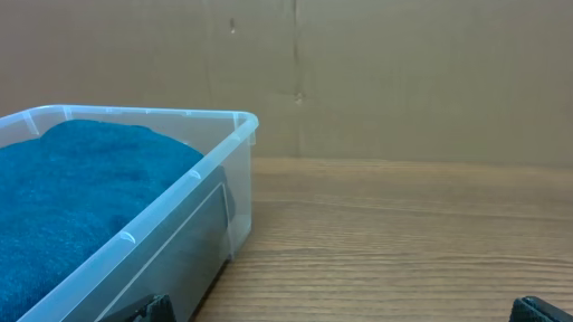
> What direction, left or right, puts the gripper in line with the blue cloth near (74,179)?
Left, I think.
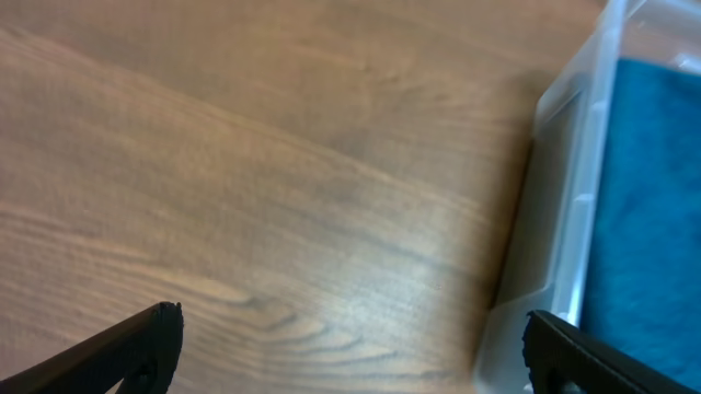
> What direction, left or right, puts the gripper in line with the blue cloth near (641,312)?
Right, I think.
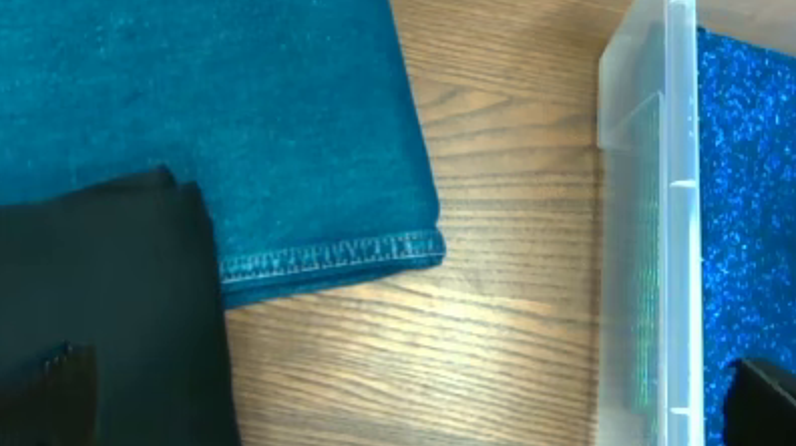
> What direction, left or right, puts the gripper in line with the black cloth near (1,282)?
Left, I think.
